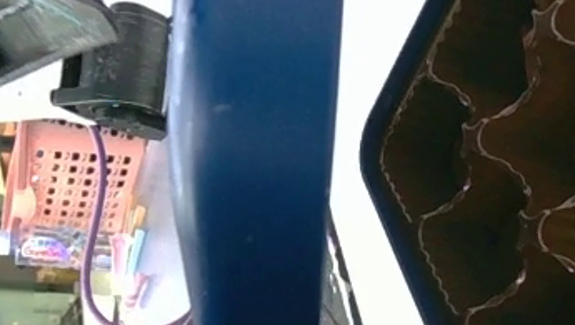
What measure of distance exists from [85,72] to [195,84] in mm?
469

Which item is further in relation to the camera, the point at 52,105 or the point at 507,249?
the point at 52,105

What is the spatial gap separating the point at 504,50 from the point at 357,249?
172mm

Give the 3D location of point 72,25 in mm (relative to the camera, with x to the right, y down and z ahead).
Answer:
(-77, -49, 259)

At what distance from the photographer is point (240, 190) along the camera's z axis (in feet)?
0.20

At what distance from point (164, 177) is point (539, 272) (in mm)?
699

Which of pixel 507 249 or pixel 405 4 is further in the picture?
pixel 405 4

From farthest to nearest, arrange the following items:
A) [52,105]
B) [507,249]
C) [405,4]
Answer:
[52,105]
[405,4]
[507,249]

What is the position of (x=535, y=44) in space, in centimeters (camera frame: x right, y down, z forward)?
(7.5, -3.5, 22.2)

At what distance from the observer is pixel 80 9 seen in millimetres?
253

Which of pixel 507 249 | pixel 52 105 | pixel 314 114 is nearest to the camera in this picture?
pixel 314 114

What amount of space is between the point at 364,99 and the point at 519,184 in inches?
7.33

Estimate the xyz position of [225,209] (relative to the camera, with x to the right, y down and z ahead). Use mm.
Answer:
(-5, 4, 63)

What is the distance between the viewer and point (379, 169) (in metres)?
0.28

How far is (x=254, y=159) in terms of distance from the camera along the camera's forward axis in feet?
0.20

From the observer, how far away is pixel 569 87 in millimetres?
227

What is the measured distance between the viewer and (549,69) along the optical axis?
0.742ft

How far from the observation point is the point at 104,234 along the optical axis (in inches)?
40.51

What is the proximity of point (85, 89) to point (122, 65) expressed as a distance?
0.100 ft

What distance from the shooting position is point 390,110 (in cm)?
28.0

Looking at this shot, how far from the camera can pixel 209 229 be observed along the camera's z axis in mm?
64
